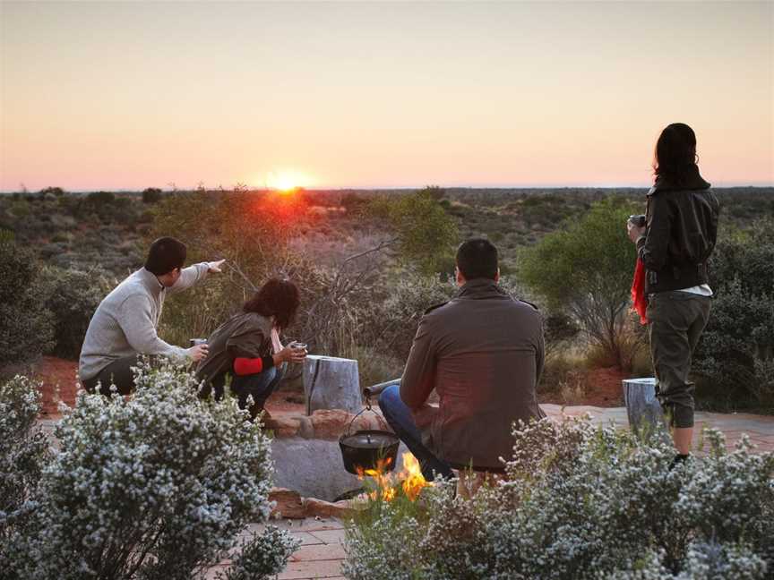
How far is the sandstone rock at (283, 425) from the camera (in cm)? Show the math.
Endpoints: (264, 425), (300, 425)
True span ≈ 24.8 cm
Span in the image = 300 - 264 = 36 px
Focal length ≈ 790 px
Distance = focal length * true span / span in the image = 790 * 24.8 / 36 = 544.2 cm
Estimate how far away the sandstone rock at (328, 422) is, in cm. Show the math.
Endpoints: (308, 417), (352, 417)
True span ≈ 31.3 cm
Span in the image = 352 - 308 = 44 px
Distance = focal length * true span / span in the image = 790 * 31.3 / 44 = 562.0 cm
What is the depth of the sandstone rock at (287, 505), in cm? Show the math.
Endpoints: (269, 501), (303, 501)
True span ≈ 17.3 cm
Span in the image = 303 - 269 = 34 px
Distance = focal length * true span / span in the image = 790 * 17.3 / 34 = 402.0 cm
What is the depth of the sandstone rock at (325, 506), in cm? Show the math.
Endpoints: (303, 505), (354, 510)
True span ≈ 26.3 cm
Span in the image = sqrt((354 - 303)^2 + (510 - 505)^2) = 51 px
Distance = focal length * true span / span in the image = 790 * 26.3 / 51 = 407.4 cm
